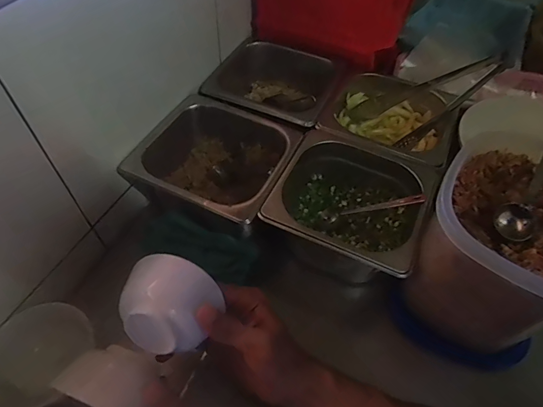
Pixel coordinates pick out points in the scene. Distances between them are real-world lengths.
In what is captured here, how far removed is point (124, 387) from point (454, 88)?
657mm

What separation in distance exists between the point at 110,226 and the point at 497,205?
0.448 meters

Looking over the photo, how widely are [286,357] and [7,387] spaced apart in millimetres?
277

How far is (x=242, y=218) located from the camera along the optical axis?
0.425 m

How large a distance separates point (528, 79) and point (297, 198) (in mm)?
481

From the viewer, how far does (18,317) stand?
1.326 feet

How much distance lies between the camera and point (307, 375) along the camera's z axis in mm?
343

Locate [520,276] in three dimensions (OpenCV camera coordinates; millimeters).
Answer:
(191, 56, 291)

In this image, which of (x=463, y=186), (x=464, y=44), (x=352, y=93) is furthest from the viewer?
(x=464, y=44)

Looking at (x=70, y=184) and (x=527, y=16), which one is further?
(x=527, y=16)

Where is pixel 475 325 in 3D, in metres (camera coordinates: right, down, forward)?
(0.221, 0.132, 0.414)

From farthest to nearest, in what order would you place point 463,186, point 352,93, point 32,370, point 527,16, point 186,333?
point 527,16, point 352,93, point 32,370, point 463,186, point 186,333

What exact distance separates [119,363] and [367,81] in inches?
19.45

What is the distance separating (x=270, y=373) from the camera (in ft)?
1.090

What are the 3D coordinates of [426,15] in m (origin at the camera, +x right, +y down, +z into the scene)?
(0.344, -0.416, 0.843)

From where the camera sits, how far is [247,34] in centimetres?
63.5

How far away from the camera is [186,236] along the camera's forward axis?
45.5cm

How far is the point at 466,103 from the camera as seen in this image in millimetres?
611

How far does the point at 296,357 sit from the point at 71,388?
6.95 inches

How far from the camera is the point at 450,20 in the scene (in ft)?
2.664

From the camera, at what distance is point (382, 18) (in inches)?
20.85

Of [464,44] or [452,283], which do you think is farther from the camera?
[464,44]

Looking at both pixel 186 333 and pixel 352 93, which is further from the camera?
pixel 352 93
